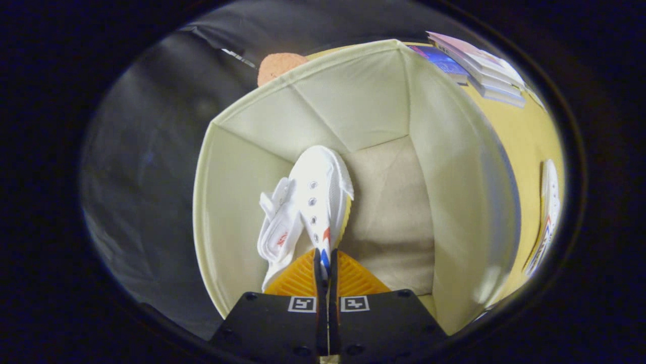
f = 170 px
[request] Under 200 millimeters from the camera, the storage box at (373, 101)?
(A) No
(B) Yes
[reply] (B) Yes
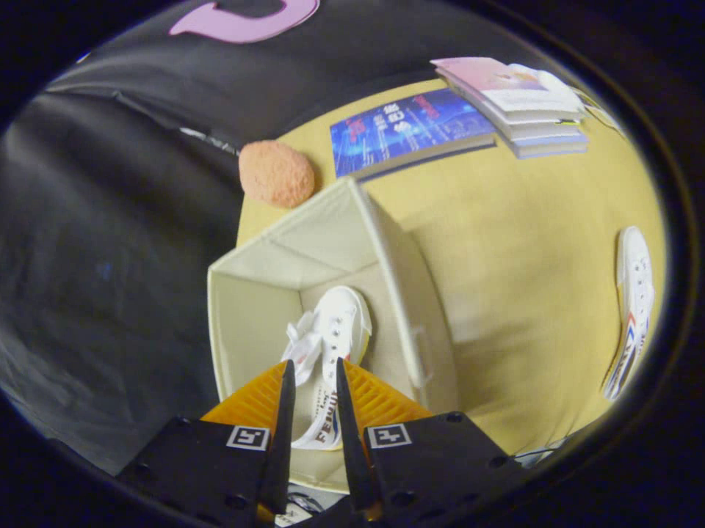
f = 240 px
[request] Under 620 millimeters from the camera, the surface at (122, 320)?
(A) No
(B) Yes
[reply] (B) Yes
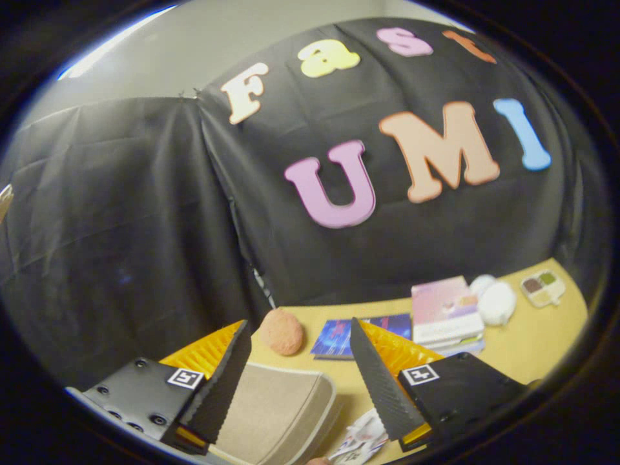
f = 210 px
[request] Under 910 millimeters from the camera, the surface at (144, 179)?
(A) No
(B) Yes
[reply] (B) Yes
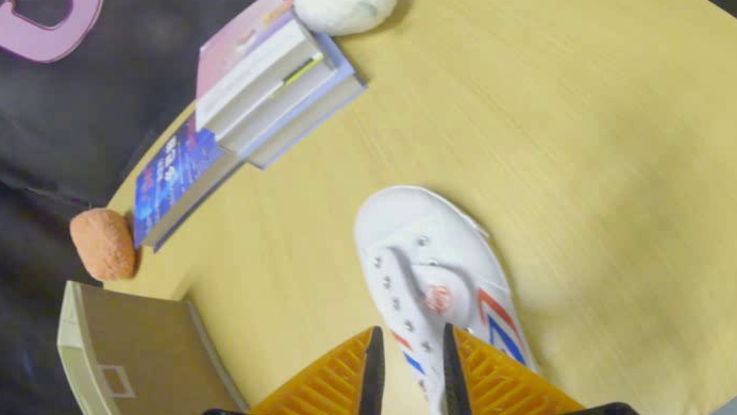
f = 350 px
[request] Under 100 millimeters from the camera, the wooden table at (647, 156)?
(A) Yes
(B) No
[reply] (B) No
